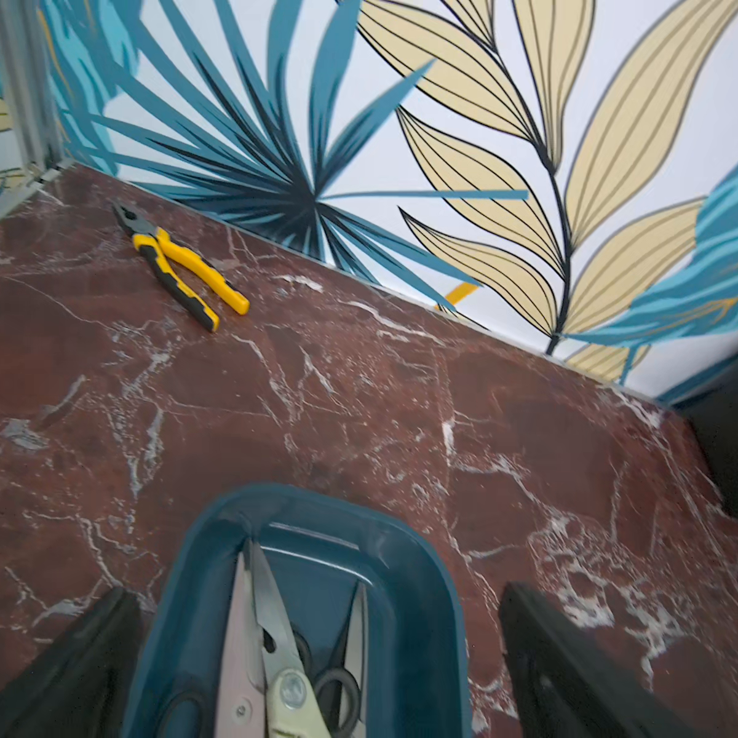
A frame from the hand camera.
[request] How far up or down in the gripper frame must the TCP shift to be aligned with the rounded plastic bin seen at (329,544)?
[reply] 6in down.
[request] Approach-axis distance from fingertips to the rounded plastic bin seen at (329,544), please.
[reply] ~6in.
